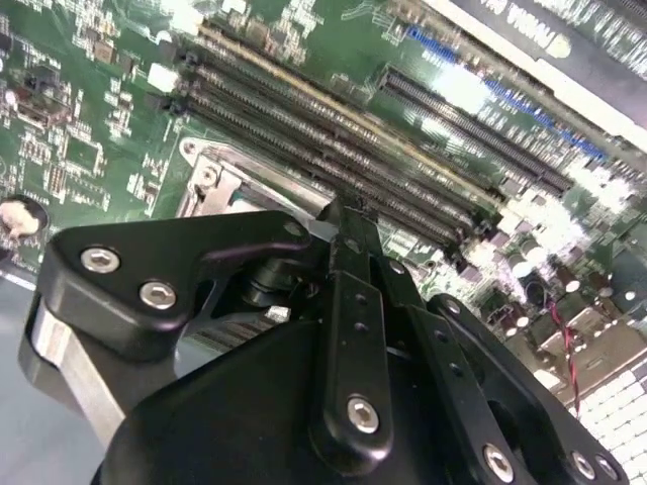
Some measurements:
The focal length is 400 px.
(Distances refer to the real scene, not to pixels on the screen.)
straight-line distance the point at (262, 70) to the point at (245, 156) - 0.038 m
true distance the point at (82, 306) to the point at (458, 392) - 0.069 m
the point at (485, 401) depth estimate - 0.078 m
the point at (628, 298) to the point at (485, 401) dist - 0.148 m
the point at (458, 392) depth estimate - 0.076 m
